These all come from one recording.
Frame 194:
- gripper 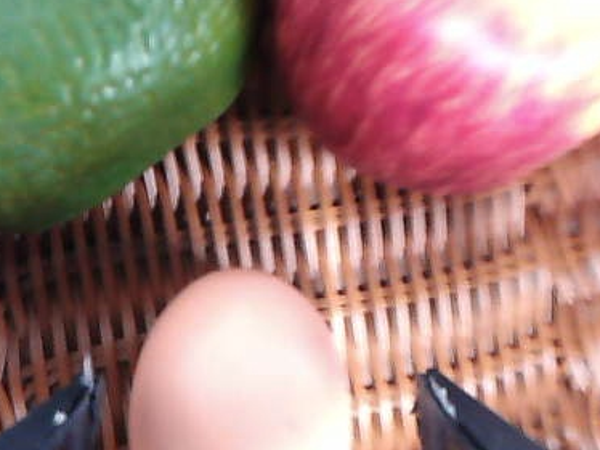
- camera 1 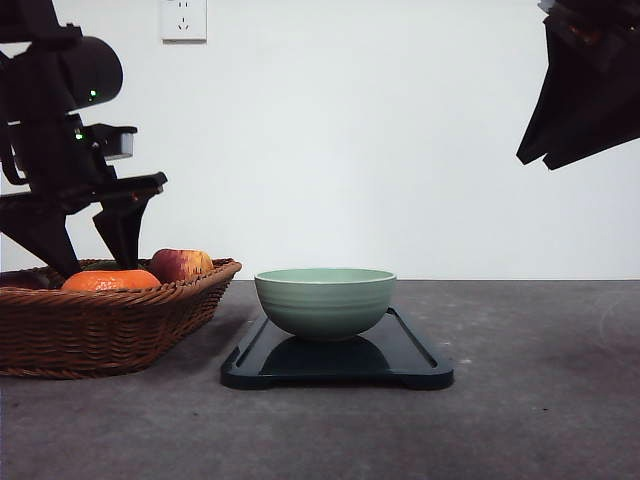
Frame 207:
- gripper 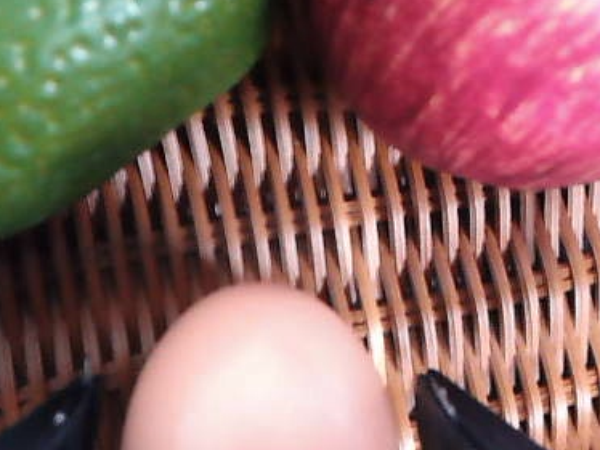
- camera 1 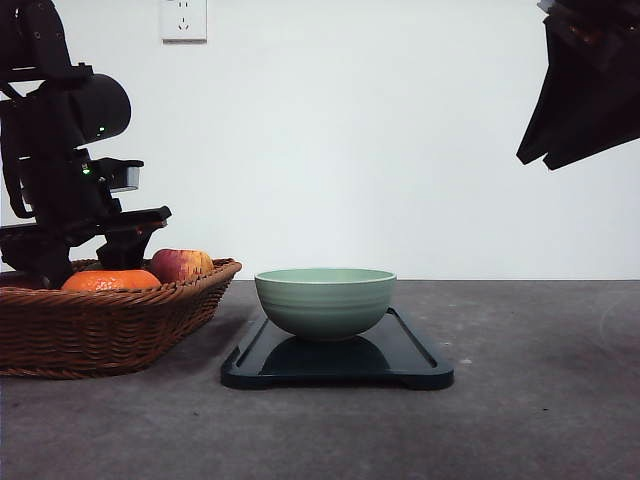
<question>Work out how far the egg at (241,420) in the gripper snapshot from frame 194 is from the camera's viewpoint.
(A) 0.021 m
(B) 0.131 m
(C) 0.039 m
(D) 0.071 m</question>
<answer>B</answer>
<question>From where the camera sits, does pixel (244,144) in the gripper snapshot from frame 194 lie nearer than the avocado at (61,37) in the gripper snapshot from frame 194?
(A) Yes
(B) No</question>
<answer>B</answer>
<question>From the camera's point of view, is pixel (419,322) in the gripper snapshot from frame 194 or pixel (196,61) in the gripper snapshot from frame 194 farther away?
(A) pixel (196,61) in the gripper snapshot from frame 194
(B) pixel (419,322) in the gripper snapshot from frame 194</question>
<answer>B</answer>
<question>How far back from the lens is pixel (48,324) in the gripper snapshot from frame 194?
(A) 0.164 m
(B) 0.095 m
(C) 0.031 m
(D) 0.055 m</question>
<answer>A</answer>
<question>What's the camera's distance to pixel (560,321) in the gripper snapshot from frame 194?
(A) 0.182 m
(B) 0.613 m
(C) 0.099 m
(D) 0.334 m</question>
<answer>A</answer>
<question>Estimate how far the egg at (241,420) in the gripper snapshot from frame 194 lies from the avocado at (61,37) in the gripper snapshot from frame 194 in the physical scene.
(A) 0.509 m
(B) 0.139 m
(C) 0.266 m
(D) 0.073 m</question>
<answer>D</answer>
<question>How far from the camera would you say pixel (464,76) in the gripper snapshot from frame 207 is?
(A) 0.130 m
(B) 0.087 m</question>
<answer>B</answer>
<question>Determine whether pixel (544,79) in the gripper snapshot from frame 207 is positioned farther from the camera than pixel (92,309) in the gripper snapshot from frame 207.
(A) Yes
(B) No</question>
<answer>B</answer>
